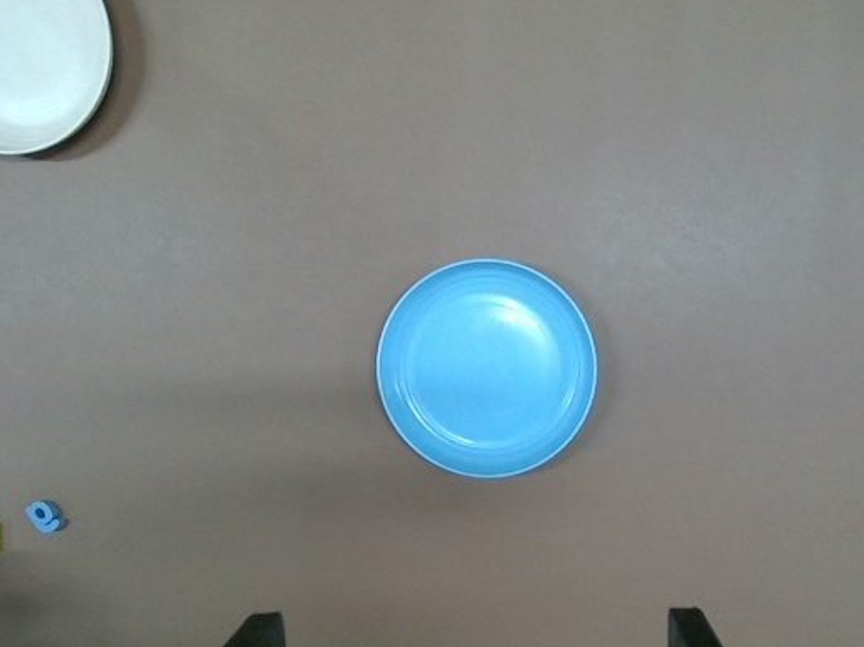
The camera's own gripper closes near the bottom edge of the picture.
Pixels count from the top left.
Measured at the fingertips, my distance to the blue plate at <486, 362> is 44.2cm.
